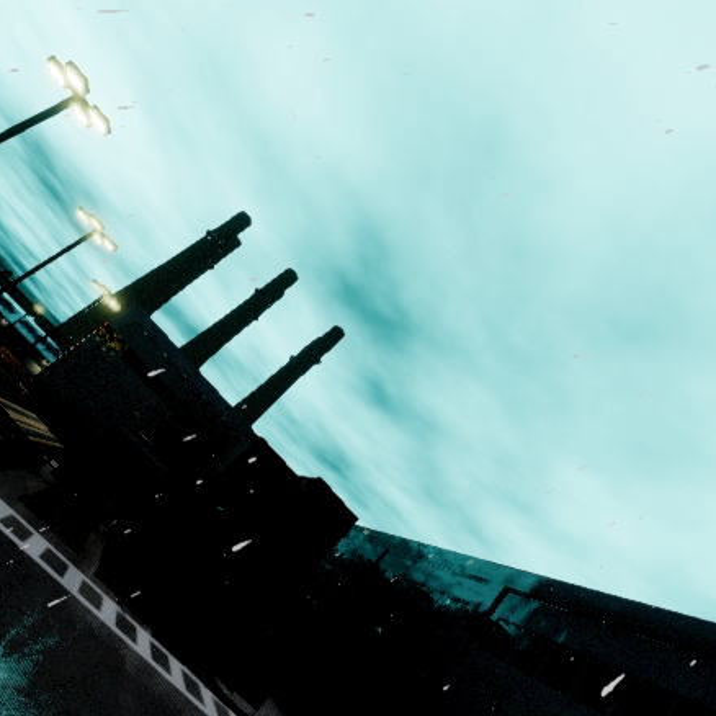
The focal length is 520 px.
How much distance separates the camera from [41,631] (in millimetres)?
9636

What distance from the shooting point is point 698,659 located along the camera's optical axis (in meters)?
13.4

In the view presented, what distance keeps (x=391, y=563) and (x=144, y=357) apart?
22.7 meters

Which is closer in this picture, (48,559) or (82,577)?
(48,559)

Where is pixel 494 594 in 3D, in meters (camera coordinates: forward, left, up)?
(20.80, -5.72, -9.98)

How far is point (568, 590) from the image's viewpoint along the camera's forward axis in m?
18.3

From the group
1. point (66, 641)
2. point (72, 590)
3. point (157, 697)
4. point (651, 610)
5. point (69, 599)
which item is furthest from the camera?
point (651, 610)

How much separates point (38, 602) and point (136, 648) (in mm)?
4179

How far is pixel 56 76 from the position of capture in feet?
59.6

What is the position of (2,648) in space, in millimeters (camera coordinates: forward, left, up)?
(7894, 5640, -4644)

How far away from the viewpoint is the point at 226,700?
1648 centimetres

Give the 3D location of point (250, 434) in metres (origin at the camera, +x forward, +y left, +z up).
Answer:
(39.58, 8.14, -6.07)

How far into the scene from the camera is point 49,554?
14657mm

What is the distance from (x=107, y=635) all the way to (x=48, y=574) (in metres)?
2.18

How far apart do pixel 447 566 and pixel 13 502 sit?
18440 millimetres

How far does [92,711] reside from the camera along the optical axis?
8.47m

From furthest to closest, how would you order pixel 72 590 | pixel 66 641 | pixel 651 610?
1. pixel 651 610
2. pixel 72 590
3. pixel 66 641

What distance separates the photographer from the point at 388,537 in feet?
104

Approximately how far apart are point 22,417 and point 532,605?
2152 cm

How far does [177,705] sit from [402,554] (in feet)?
59.9

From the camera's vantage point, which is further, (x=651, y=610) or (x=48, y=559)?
(x=651, y=610)

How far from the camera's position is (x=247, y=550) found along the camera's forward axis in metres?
18.8

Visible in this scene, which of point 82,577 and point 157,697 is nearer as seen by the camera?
point 157,697
